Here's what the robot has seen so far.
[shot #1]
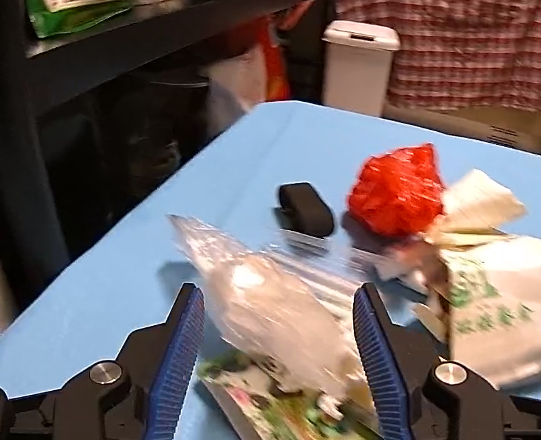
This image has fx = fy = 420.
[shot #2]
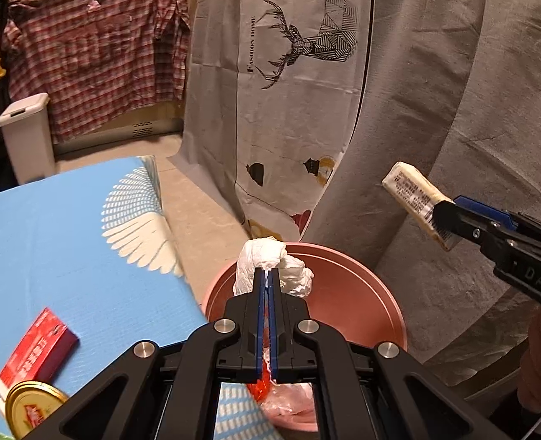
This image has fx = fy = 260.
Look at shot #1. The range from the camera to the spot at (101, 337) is two hundred forty-two millimetres.
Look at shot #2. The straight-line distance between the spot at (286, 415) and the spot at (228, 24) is eight hundred forty-eight millimetres.
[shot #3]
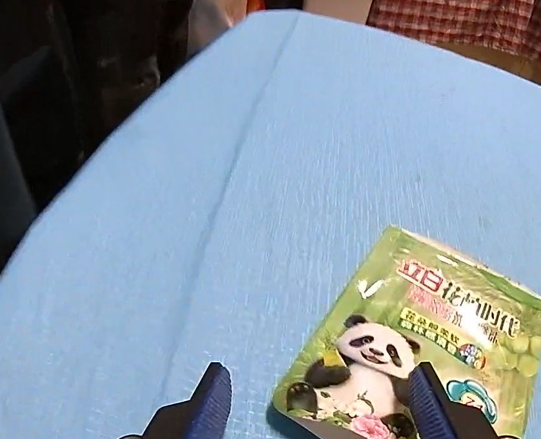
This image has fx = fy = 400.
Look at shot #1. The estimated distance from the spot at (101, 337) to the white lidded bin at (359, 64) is nine hundred sixty-two millimetres.
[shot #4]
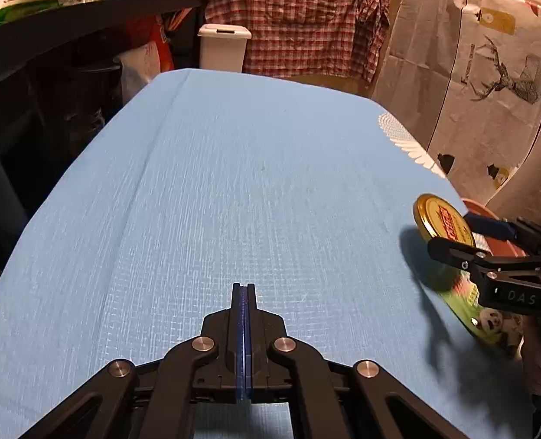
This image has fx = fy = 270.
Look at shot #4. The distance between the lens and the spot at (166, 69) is six hundred ninety-five millimetres.
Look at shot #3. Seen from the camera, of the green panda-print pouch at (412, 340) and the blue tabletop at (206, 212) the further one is the blue tabletop.
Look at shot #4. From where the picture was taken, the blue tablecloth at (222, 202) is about two hundred seven millimetres away.
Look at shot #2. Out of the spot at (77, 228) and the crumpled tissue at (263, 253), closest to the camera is the crumpled tissue at (263, 253).
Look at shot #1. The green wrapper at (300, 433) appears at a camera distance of one hundred ninety millimetres.
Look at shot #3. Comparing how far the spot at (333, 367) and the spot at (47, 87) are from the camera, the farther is the spot at (47, 87).
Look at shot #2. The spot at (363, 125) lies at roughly three hundred sixteen millimetres from the camera.
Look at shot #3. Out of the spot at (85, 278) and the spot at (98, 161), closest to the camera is the spot at (85, 278).
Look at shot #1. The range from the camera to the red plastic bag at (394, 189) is two hundred seventy-seven millimetres.
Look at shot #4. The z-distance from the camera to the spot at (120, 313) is one hundred twenty-eight millimetres.
